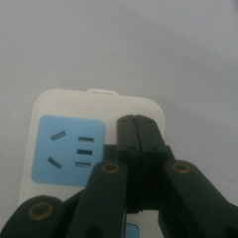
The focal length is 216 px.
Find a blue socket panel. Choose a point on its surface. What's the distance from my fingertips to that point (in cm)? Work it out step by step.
Where the fingertips would meet: at (131, 135), depth ≈ 11.2 cm
Blue socket panel: at (67, 150), depth ≈ 11.0 cm
Ahead = object depth - fingertip depth = 11.0 - 11.2 = -0.2 cm
Right of the fingertips ≈ -3.3 cm
Down from the fingertips ≈ 0.7 cm
Total distance = √(ahead² + right² + down²) = √((-0.2)² + (-3.3)² + 0.7²) = 3.4 cm
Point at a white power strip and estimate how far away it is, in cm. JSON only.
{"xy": [52, 119], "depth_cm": 11.2}
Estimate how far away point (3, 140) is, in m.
0.137
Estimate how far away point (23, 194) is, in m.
0.106
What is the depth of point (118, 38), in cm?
15.2
